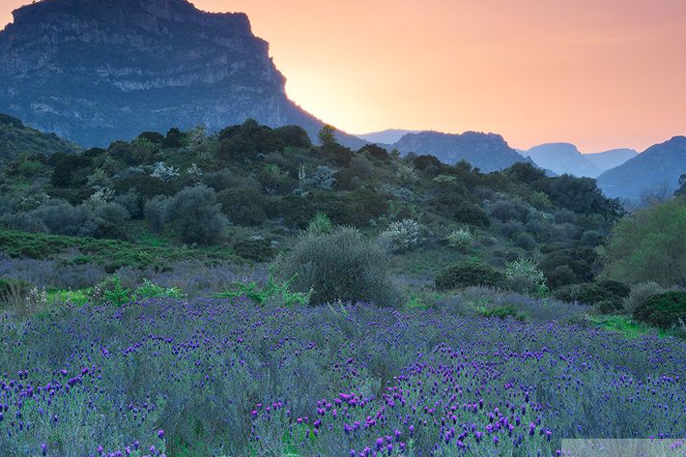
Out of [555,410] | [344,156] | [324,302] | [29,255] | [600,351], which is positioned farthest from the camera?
[344,156]

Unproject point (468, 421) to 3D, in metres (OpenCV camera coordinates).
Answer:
(0.71, 1.10, 2.99)

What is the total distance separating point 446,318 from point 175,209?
1930 centimetres

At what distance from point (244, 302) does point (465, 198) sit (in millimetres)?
29519

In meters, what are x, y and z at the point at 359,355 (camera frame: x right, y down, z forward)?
(0.17, 1.25, 5.29)

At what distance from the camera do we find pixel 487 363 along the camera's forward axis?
474 cm

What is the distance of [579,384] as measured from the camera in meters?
3.91

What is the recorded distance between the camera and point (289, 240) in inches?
825

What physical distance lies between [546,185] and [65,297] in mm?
41470

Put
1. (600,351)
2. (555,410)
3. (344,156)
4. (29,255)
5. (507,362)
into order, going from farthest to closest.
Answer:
(344,156) → (29,255) → (600,351) → (507,362) → (555,410)

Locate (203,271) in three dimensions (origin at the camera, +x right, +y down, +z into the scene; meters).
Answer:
(-3.86, 1.22, 15.26)

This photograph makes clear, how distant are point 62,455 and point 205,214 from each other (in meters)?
22.3

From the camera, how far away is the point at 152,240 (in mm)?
23822

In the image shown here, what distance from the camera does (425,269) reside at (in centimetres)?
2209

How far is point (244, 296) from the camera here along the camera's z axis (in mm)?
9276

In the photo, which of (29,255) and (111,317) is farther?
(29,255)

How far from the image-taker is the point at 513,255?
25.9 meters

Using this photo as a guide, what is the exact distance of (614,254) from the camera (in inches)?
772

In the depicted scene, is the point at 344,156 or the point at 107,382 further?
the point at 344,156

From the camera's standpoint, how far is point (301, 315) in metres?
7.05

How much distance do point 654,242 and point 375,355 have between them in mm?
15430

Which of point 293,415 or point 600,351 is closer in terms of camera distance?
point 293,415

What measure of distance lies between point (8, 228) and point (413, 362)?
76.0 ft
